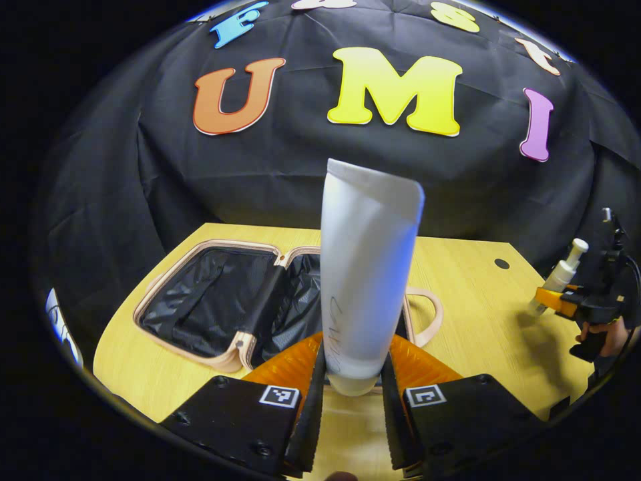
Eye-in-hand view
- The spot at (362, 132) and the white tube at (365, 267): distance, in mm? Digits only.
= 498
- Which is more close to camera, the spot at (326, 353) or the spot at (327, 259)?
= spot at (327, 259)
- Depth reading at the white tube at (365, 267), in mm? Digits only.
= 64
